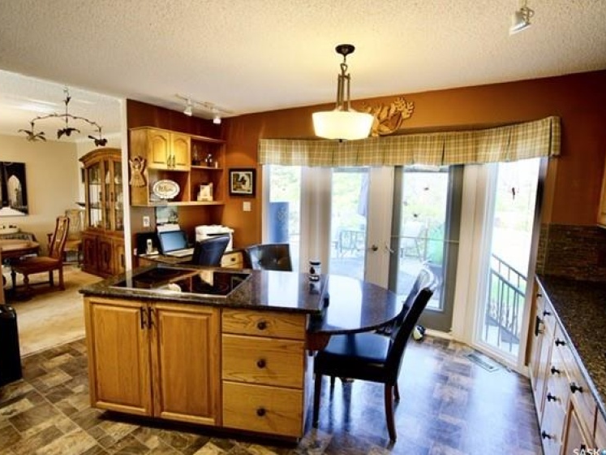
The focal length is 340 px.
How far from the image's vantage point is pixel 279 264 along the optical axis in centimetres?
326

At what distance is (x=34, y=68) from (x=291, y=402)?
301 centimetres

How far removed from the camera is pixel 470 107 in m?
2.85

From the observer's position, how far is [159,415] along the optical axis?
2.02 meters

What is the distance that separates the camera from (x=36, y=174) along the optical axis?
6.09m

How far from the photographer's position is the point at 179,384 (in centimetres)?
198

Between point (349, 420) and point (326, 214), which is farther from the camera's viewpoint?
point (326, 214)

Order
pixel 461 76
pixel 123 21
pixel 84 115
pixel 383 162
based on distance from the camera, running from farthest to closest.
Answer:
pixel 84 115 > pixel 383 162 > pixel 461 76 > pixel 123 21

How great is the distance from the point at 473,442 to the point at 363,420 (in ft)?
2.13

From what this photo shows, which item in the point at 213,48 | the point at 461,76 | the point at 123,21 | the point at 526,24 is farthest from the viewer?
the point at 461,76

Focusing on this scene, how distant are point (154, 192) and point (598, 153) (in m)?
3.99

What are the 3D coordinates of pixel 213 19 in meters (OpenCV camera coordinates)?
(-0.48, -1.11, 1.79)

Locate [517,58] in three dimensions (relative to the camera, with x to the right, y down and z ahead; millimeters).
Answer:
(1408, -1110, 2244)

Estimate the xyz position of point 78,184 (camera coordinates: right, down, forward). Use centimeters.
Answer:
(-453, -87, 666)

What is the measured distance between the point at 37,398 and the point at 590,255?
13.5 ft

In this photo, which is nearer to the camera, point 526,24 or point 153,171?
point 526,24

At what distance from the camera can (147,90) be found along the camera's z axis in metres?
3.10

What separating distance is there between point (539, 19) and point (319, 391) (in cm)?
240

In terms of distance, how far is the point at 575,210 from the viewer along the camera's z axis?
2.55m

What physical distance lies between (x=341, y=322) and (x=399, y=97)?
7.37 ft

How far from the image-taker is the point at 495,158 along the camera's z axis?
9.42ft

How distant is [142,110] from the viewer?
356cm

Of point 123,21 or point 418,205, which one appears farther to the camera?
point 418,205
